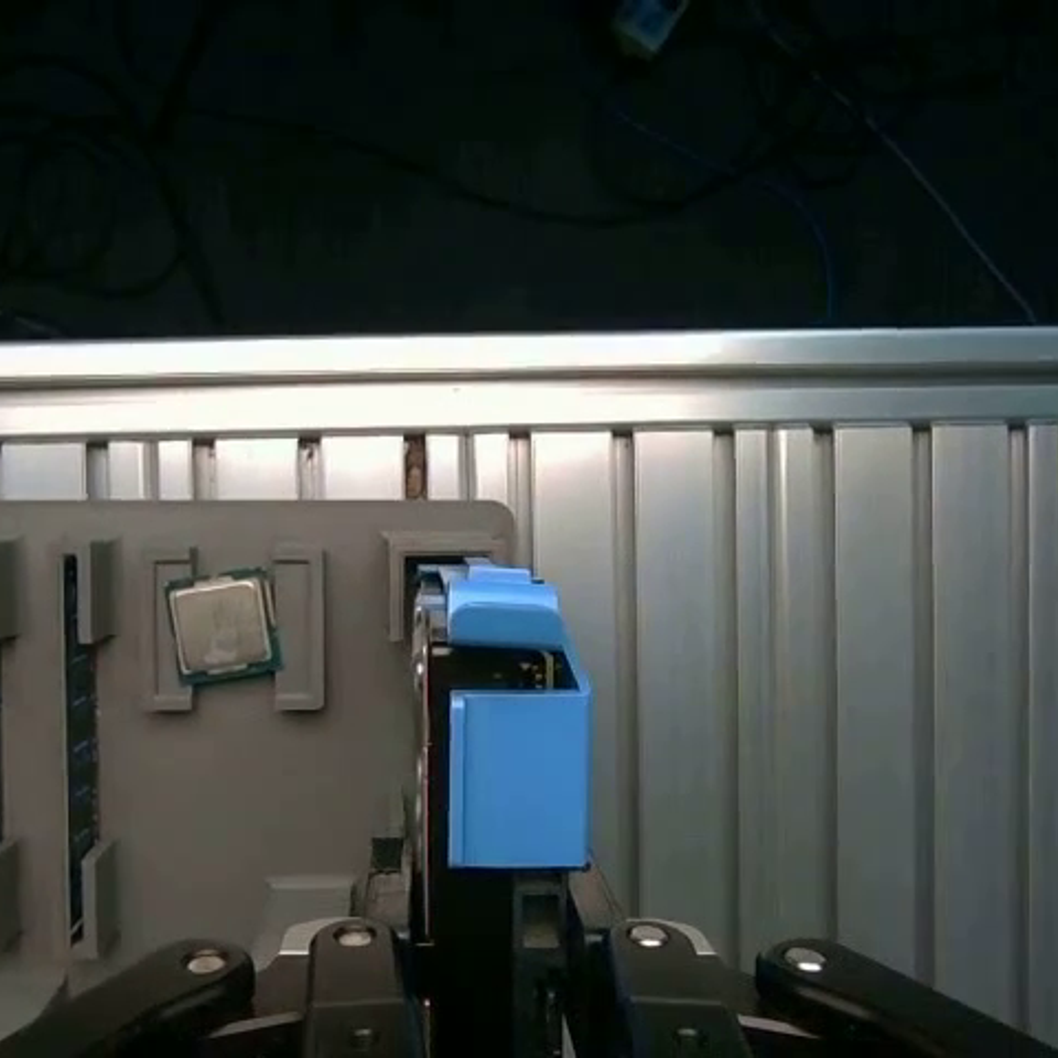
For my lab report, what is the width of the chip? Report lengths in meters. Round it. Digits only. 0.04
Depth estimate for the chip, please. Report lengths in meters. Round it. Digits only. 0.31
